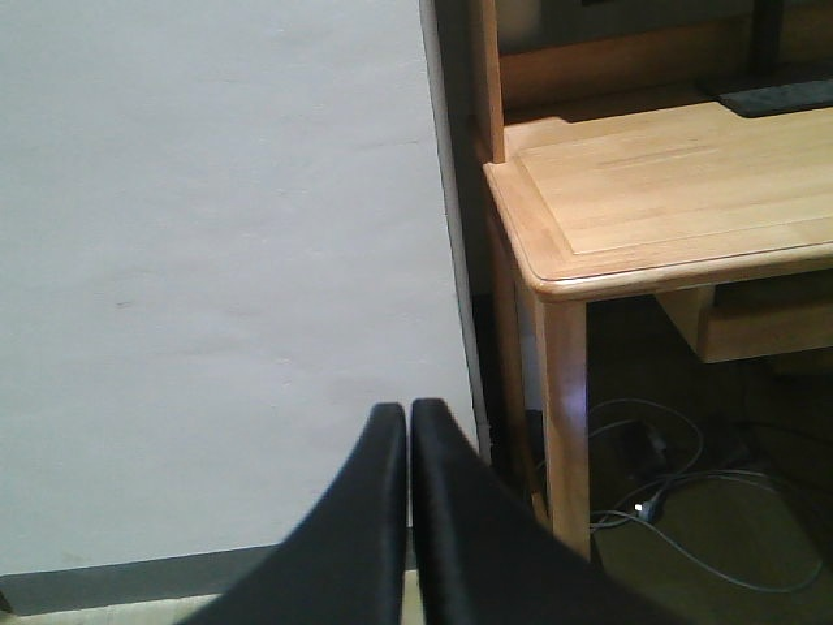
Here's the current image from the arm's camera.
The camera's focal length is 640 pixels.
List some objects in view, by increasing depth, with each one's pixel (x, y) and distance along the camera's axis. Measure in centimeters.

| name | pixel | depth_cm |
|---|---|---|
| black monitor stand | [767, 87] | 85.3 |
| black power adapter | [641, 447] | 133.6 |

